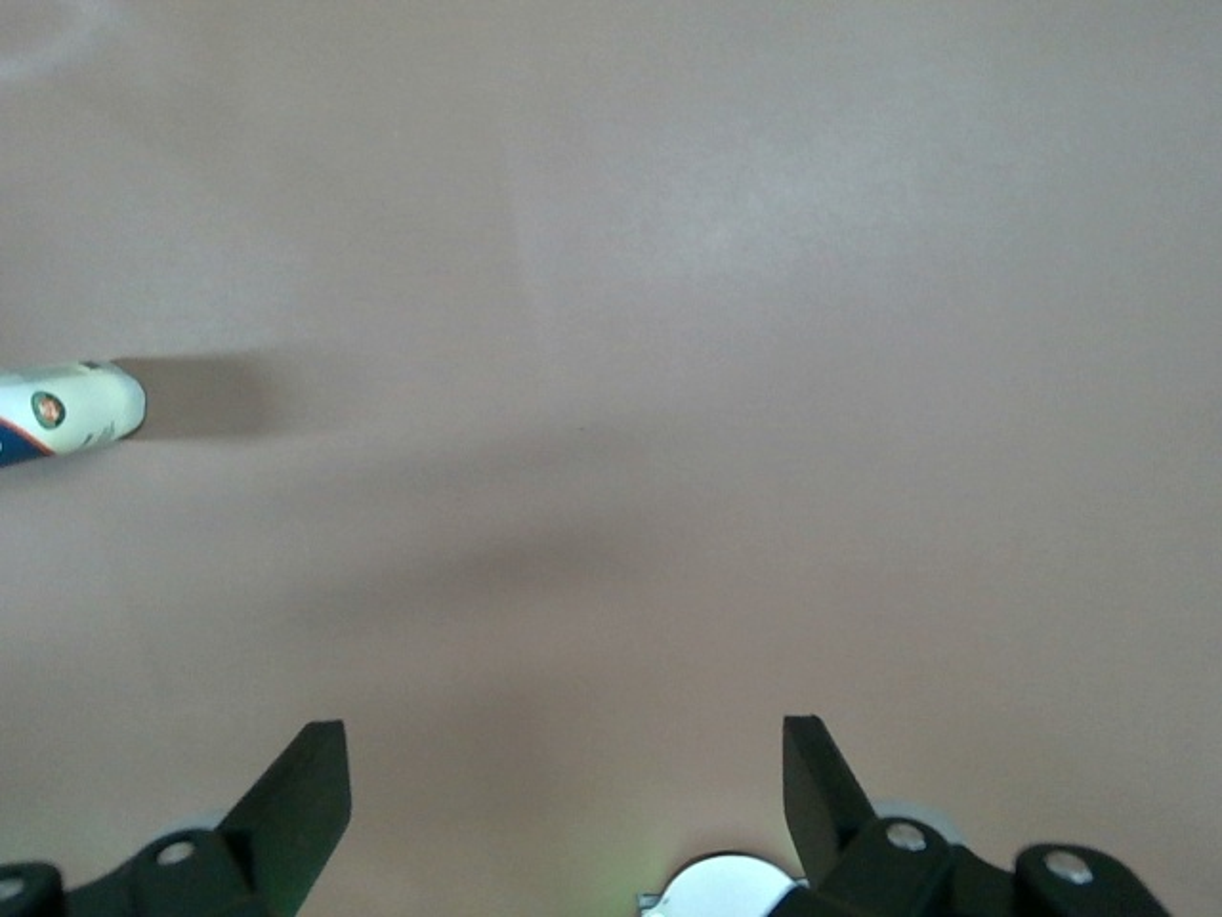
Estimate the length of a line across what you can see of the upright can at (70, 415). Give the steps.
True size ≈ 7.0 cm
Opposite edges: (65, 365), (75, 451)
Size in pixels = √((75 − 65)² + (451 − 365)²) = 87 px
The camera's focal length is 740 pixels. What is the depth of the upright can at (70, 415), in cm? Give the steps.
Depth = focal length × true size / size in pixels = 740 × 7.0 / 87 = 59.5 cm
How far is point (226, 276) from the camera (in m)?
0.644
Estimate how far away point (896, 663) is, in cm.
69.1
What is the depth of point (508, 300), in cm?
63.9
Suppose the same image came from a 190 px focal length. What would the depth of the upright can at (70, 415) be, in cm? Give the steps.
Depth = focal length × true size / size in pixels = 190 × 7.0 / 87 = 15.3 cm
